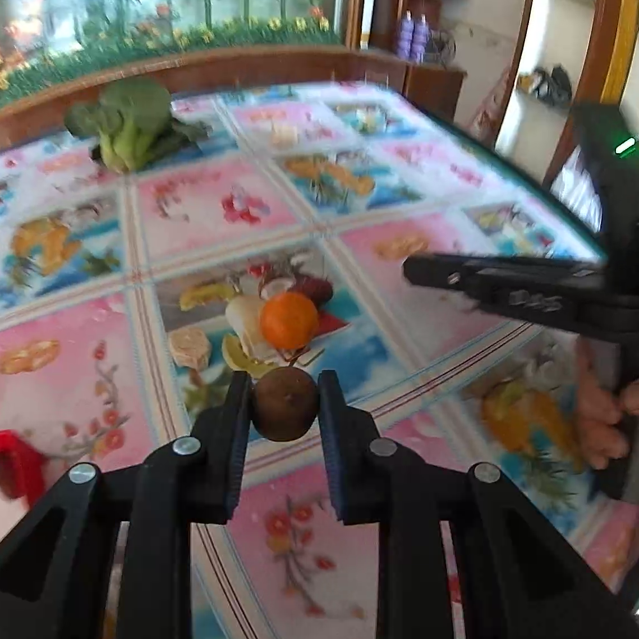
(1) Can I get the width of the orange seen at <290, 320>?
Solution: 0.033 m
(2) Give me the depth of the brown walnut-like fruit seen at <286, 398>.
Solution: 0.099 m
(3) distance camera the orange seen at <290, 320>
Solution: 0.186 m
